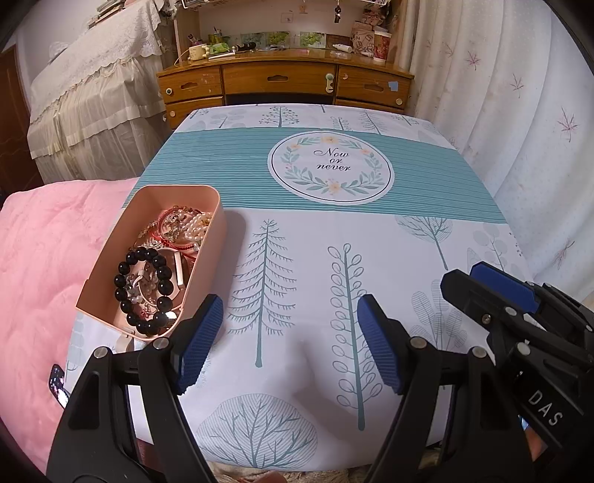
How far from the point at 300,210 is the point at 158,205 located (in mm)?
189

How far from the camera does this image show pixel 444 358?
64mm

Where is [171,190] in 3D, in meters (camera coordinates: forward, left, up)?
(0.247, 0.146, 0.053)

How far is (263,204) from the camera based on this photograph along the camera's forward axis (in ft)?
0.937

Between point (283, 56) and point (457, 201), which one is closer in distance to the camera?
point (457, 201)

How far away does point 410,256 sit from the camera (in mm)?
240

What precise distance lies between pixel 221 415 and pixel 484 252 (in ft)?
1.234

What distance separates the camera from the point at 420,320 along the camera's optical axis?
193 mm

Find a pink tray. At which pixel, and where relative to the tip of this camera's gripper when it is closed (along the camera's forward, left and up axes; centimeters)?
(211,238), offset (7.6, 7.5, 3.1)

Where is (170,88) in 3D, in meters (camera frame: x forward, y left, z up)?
(0.819, 0.583, 0.699)

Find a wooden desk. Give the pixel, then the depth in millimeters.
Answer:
[286, 82], 830 millimeters

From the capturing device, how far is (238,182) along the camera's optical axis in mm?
313

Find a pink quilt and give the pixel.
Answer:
(41,253)

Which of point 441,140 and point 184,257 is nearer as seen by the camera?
point 184,257

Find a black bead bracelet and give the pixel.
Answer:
[145,286]

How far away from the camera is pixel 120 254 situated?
21.1 centimetres

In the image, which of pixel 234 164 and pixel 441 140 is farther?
pixel 441 140

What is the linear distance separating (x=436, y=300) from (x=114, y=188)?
75.5 centimetres

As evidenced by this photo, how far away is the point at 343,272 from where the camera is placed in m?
0.228

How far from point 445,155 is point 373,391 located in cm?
47.6

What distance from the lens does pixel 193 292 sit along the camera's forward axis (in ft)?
0.563
